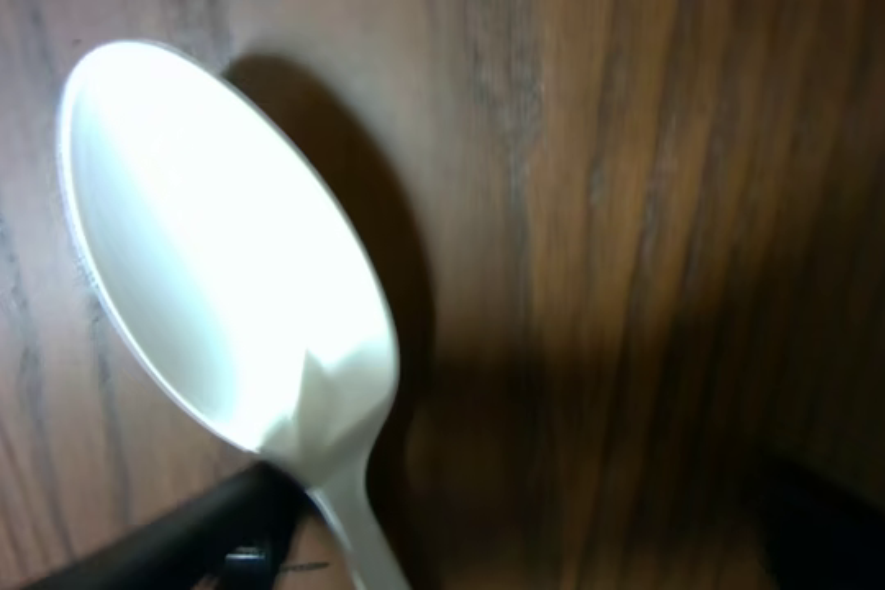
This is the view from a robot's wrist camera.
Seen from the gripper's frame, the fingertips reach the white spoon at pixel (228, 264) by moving 4.3 cm to the left, 4.1 cm up and 0.3 cm forward.
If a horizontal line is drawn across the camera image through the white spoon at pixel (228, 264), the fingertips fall below it.
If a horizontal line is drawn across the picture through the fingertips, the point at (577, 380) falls above it.
